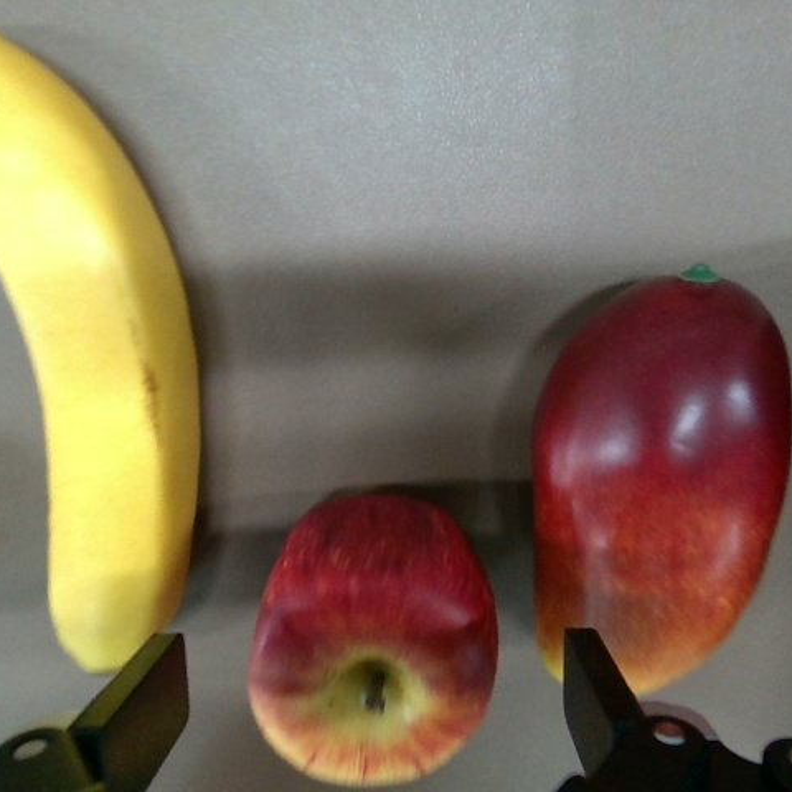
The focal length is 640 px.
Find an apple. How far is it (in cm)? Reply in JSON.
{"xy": [375, 639], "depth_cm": 15.3}
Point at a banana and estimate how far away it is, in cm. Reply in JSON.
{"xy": [2, 136], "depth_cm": 14.4}
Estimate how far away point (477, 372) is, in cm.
19.4
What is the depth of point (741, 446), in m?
0.14
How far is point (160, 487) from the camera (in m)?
0.17
